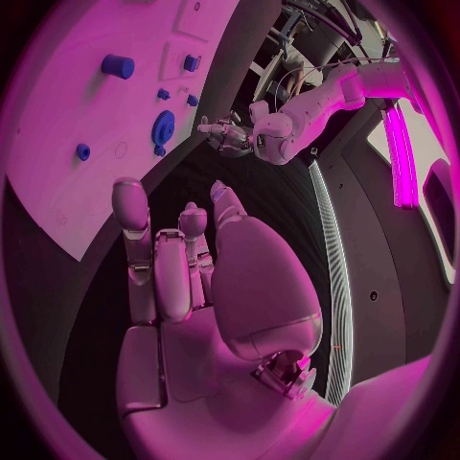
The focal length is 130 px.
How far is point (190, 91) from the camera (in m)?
0.224
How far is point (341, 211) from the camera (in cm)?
140.5
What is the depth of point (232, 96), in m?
0.513
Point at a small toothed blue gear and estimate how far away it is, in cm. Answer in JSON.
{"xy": [163, 126], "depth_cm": 20.1}
